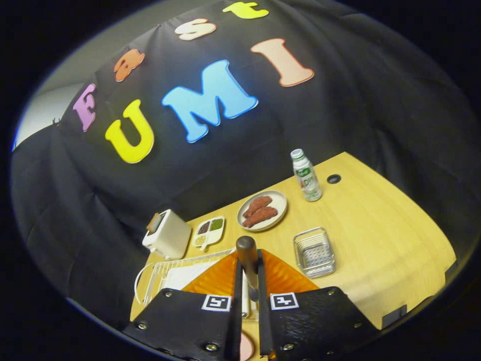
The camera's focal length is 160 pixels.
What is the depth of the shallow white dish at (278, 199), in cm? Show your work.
Real span ≈ 19.9 cm
Edges: (238, 223), (286, 199)
Span in the image = √((286 - 238)² + (223 - 199)²) = 54 px
Depth = focal length × real span / span in the image = 160 × 19.9 / 54 = 59.0 cm
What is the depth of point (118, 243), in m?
0.73
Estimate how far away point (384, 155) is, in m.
0.63
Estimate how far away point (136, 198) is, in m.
0.73
